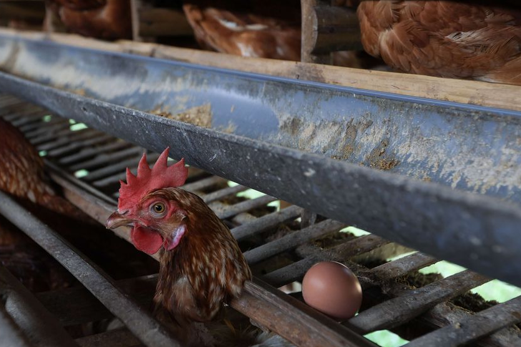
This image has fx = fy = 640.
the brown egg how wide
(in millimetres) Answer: It measures about 47 millimeters.
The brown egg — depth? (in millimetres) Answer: Roughly 473 millimeters.
